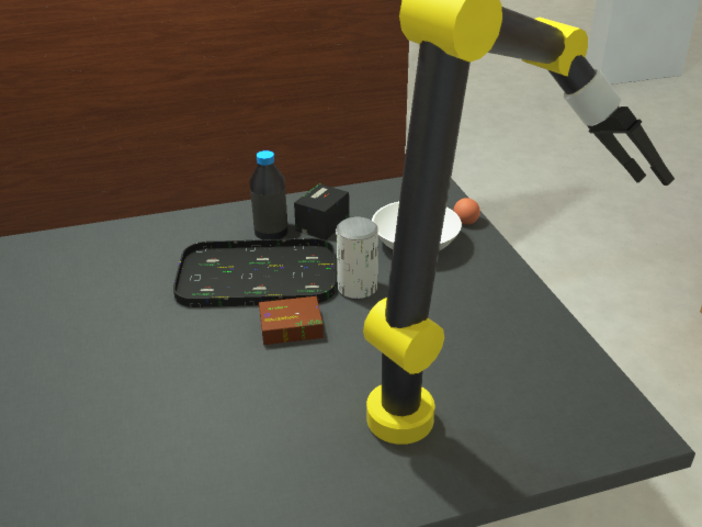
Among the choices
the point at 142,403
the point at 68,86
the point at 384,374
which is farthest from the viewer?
the point at 68,86

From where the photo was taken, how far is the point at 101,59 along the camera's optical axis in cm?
153.5

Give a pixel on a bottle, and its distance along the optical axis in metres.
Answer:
[268, 199], 1.326 metres

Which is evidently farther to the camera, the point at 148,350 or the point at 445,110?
the point at 148,350

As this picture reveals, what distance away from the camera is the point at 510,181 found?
2878 mm

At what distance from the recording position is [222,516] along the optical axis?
877 mm

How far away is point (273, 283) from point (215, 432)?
333 mm

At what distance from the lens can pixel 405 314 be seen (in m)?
0.871

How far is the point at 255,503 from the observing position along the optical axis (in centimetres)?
89.2

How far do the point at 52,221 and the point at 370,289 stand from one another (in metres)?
0.861

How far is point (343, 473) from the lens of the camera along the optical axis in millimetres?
927

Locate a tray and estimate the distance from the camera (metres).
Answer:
(255, 271), 1.287 metres

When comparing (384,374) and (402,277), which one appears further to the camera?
(384,374)

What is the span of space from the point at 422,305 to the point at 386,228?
51.5 cm

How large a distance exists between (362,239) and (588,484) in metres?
0.477

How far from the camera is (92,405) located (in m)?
1.029

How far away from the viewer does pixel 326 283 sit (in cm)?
125.6

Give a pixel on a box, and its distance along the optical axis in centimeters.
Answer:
[291,320], 113.5 centimeters

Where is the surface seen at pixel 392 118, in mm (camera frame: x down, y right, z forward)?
(-350, 99, 1801)

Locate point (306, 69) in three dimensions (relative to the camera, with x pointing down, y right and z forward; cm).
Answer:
(-43.3, -9.9, 167.3)

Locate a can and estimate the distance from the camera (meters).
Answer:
(357,257), 1.173 meters
